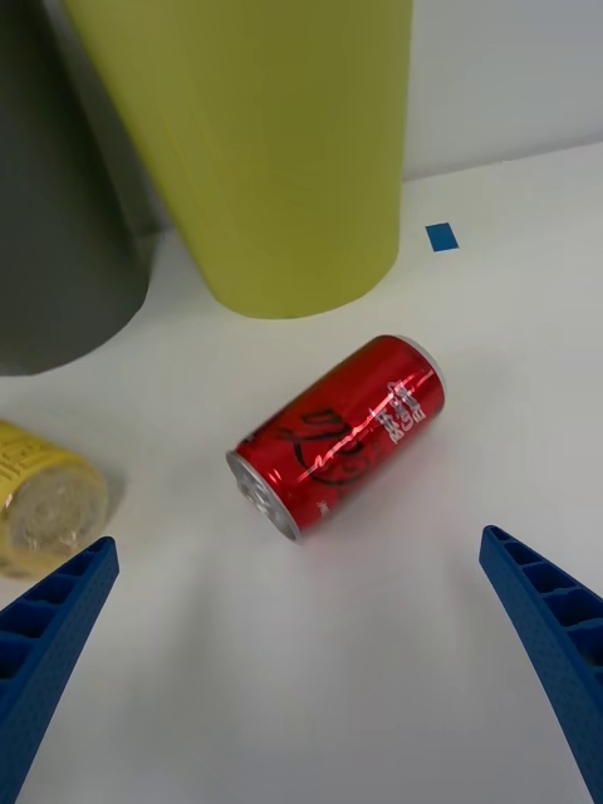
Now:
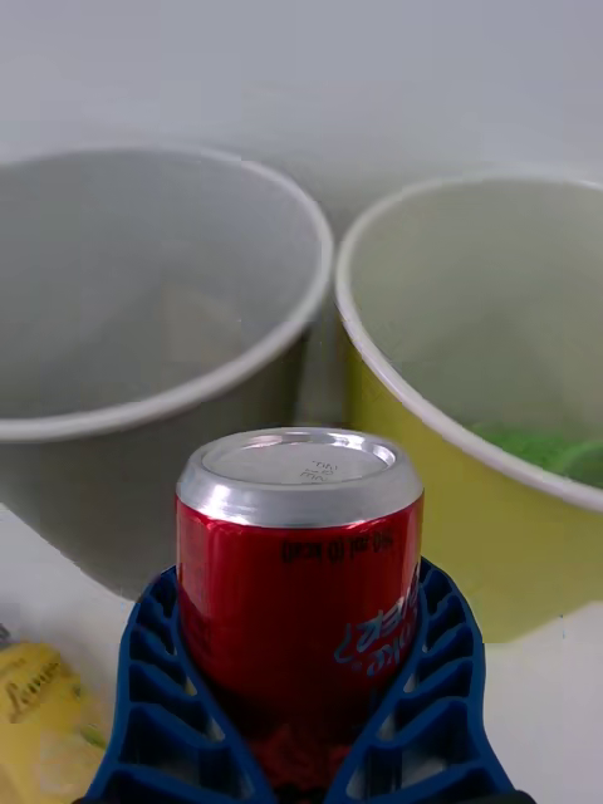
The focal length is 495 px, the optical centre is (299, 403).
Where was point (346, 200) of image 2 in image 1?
out of view
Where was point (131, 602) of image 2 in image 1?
[23, 375]
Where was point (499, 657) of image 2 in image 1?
[351, 311]
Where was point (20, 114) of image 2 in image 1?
out of view
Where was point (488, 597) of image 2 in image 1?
[248, 166]
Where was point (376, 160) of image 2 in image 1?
out of view
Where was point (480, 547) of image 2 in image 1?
[181, 68]
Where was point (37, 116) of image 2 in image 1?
out of view
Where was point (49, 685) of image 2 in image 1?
out of view
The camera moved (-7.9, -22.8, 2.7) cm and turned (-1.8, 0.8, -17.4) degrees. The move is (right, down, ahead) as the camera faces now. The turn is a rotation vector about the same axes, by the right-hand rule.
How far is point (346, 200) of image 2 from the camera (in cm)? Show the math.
Same point in image 1: out of view, so can't triangulate
Estimated depth ≈ 27.8 cm
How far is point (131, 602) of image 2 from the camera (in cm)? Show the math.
Same point in image 1: (23, 375)
Lens distortion: small
Corrected for the turn = (23, 375) rotated by (1.8, -0.8, 17.4) degrees = (36, 276)
Shift in y = 276 − 602 = -326 px
Pixels from centre = 276 − 403 = -127 px
Depth = (focal length × move down − pixels from centre × move ahead) / shift = (495 × (-22.8) − (-127) × 2.7) / (-326) = (-11286 − (-342.9)) / (-326) = -10943.1 / (-326) = 33.6 cm
